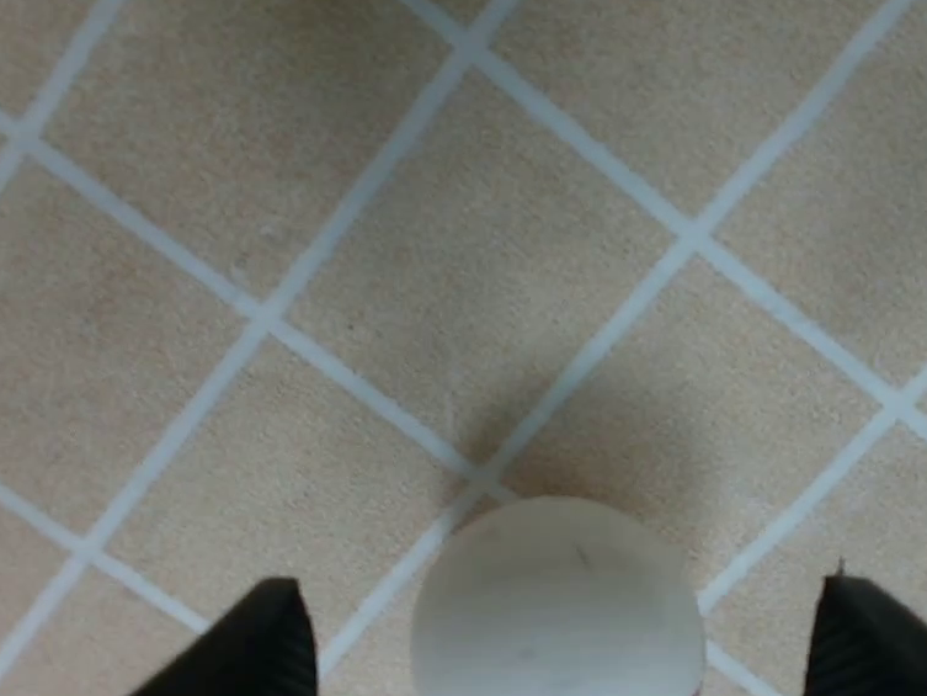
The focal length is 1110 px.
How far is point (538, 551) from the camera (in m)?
0.14
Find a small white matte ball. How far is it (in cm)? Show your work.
Pixel: (560, 628)
Edges: (411, 649), (703, 649)
Apparent size = 703 − 411 = 292 px
Physical size ≈ 3.8 cm
Depth = focal length × physical size ÷ apparent size = 1110 × 3.8 ÷ 292 = 14.4 cm
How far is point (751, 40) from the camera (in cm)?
14.5
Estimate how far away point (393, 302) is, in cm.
15.7
